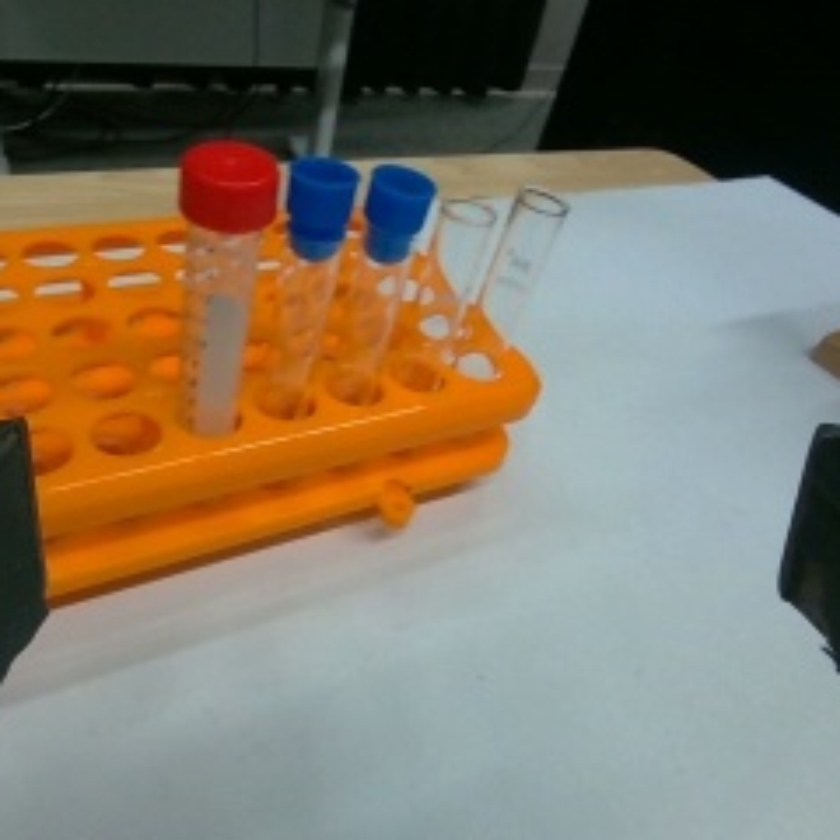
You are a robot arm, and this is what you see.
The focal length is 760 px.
Please work out how wide the red screw cap is.
20 mm
